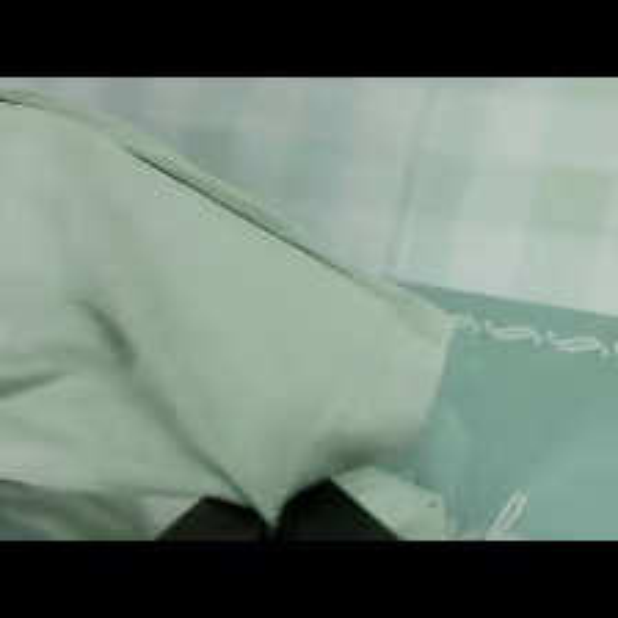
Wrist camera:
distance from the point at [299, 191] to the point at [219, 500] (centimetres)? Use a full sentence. In the real scene, the point at [299, 191] and the point at [219, 500] are separated by 30.8 cm, point to point.
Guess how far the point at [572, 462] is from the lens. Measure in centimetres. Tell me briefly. The point at [572, 462] sits 36.1 cm from the camera.
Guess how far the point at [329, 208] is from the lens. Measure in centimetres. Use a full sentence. The z-distance from the camera to the point at [329, 208] is 41.9 cm.
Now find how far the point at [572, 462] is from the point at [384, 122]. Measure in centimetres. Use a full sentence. As the crow flies, the point at [384, 122] to the point at [572, 462] is 23.7 cm.
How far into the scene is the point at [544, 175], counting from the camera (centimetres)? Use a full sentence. The image puts the point at [544, 175] at a depth of 37.7 cm.
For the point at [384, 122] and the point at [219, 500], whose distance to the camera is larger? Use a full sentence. Ranking the point at [384, 122] and the point at [219, 500] by depth, the farther comes out as the point at [384, 122].
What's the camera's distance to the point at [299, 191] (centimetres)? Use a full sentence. The distance from the camera to the point at [299, 191] comes out to 42.5 cm.
